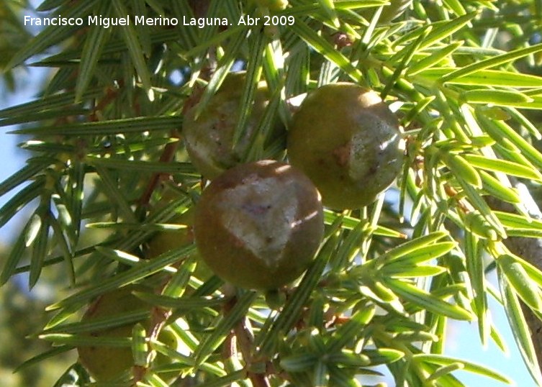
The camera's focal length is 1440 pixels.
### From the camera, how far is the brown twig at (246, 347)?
around 4.9 in

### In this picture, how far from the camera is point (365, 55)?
around 5.3 in

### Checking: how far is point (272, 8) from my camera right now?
around 5.1 in

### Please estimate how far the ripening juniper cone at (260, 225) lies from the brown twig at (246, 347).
around 0.6 in

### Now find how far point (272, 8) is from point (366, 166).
around 0.7 in

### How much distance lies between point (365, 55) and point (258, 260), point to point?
around 1.1 in

